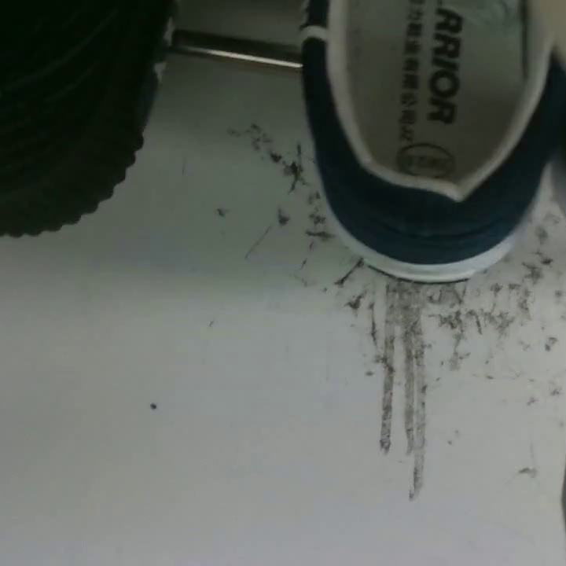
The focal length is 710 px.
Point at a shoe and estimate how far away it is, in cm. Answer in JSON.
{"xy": [436, 87], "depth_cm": 20.6}
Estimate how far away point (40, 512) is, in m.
0.31
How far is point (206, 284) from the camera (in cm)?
31.4
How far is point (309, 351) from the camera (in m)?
0.31
